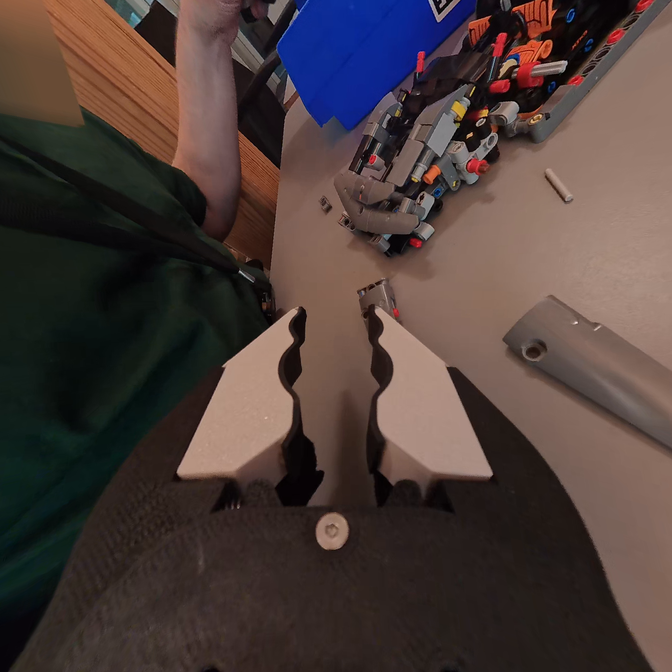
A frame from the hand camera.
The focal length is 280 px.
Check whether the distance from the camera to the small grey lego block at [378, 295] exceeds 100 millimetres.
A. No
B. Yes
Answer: B
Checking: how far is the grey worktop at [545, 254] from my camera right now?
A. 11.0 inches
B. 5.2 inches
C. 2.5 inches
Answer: B
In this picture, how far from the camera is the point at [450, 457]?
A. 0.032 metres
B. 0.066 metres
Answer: B
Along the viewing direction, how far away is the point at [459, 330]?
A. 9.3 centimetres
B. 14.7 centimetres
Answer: B
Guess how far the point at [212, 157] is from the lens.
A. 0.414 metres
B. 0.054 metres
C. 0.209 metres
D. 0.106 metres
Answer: A
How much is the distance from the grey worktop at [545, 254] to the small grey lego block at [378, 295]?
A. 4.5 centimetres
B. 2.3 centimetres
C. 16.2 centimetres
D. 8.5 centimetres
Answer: D
